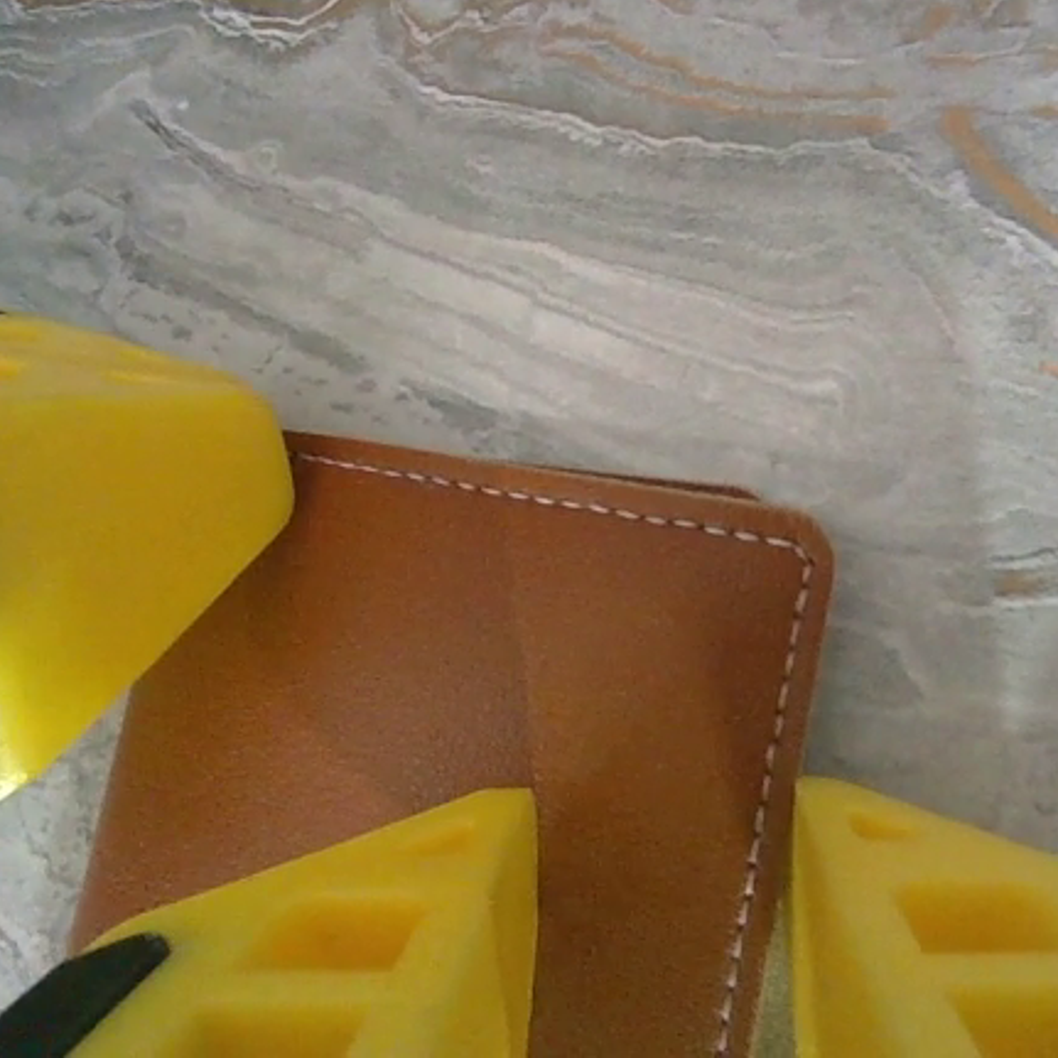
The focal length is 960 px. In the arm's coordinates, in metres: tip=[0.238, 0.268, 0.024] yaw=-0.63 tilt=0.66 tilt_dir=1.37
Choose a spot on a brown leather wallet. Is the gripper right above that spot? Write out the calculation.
Brown leather wallet: pixel (457, 627)
Spot straight below the gripper: (669, 826)
Offset right in the image ≈ -0.023 m
Offset up in the image ≈ 0.020 m
Image right, in the arm's axes = (cos(yaw), sin(yaw)) = (cos(-0.63), sin(-0.63)) = (0.808, -0.589)
Image up, in the arm's axes = (-sin(yaw), cos(yaw)) = (0.589, 0.808)
Move = offset right × image right + offset up × image up = -0.023 × (0.808, -0.589) + 0.020 × (0.589, 0.808) = (-0.007, 0.030) m
Goal = tip + move = (0.238, 0.268) + (-0.007, 0.030) = (0.231, 0.298) m
Distance to move = √((-0.007)² + 0.030²) = 0.031 m
Lined up (within 0.02 m)? 0.031 ≥ 0.02, so no
